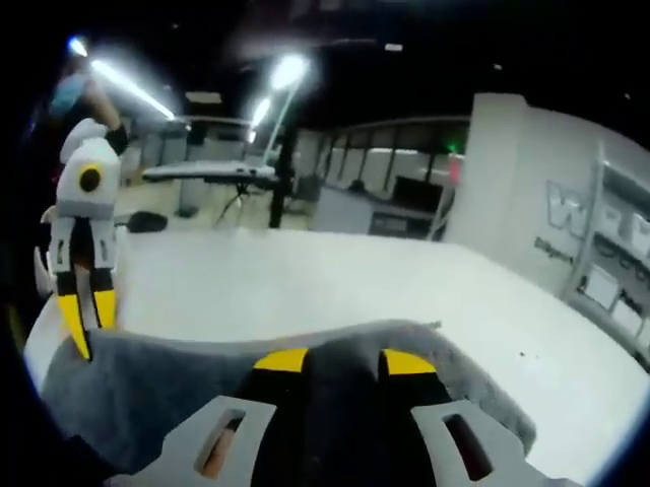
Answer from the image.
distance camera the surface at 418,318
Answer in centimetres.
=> Roughly 25.1 cm from the viewpoint.
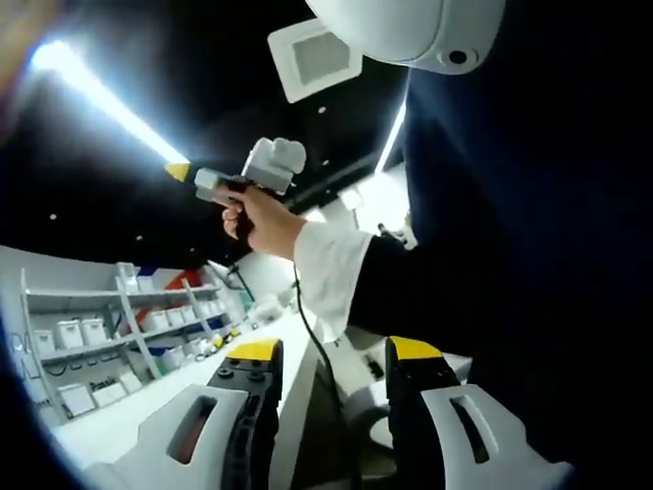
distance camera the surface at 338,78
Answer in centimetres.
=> Roughly 189.1 cm from the viewpoint.
